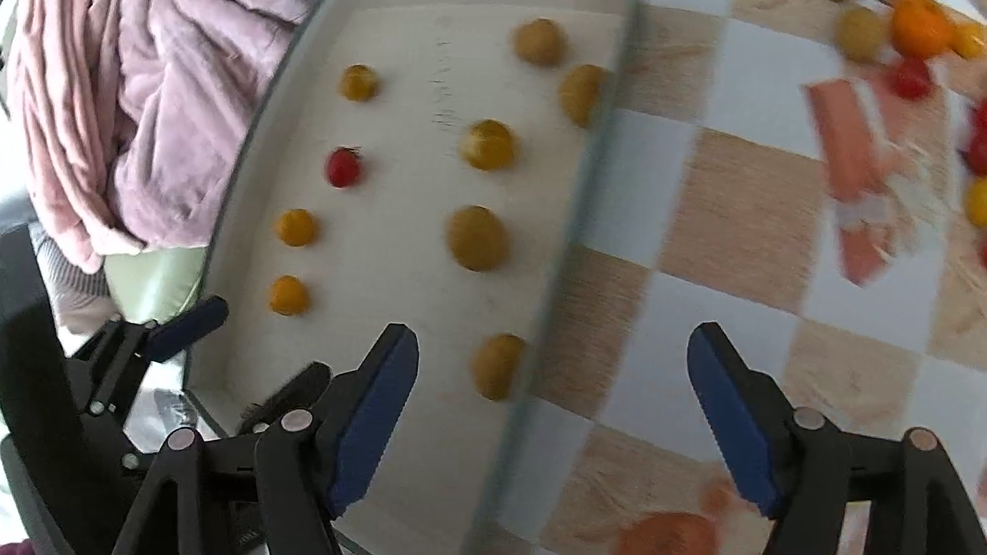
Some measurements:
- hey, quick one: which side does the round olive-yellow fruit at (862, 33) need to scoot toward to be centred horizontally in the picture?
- left
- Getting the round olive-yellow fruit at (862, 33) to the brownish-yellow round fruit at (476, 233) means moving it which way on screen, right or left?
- left
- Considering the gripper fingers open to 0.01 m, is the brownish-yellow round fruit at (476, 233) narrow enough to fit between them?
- no
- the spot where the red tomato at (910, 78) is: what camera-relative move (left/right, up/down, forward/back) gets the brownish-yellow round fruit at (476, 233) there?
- right: 0.192 m, up: 0.069 m, back: 0.030 m
